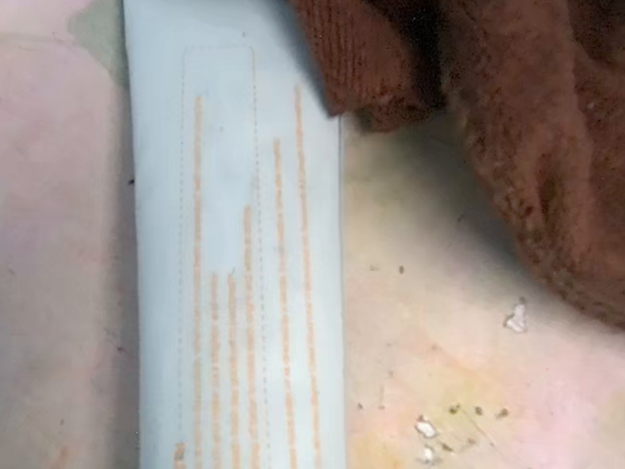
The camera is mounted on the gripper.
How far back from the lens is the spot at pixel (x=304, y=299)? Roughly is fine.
It's about 10 cm away.
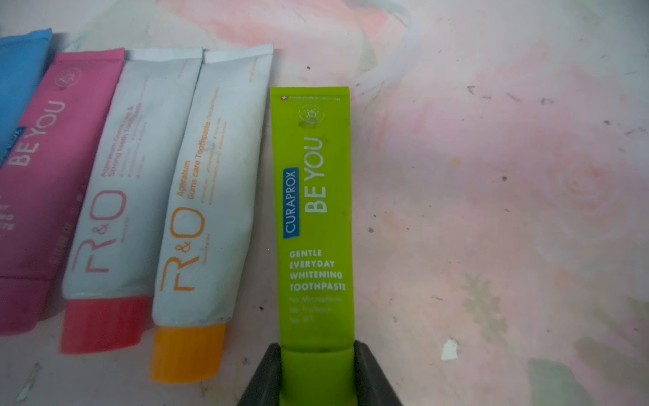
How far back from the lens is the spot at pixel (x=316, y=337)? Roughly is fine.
It's about 8 cm away.
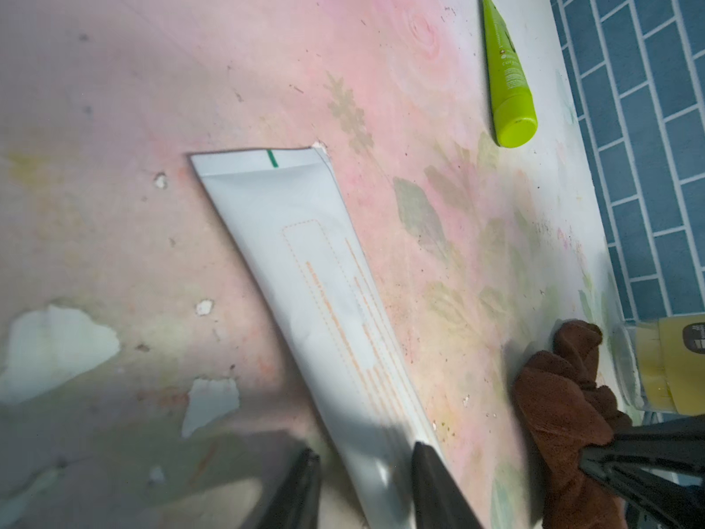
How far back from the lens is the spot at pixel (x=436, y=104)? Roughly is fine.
It's about 19 cm away.
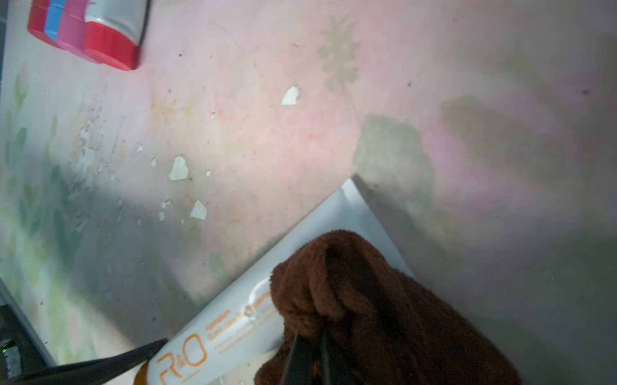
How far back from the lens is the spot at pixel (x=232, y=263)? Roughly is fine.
It's about 14 cm away.
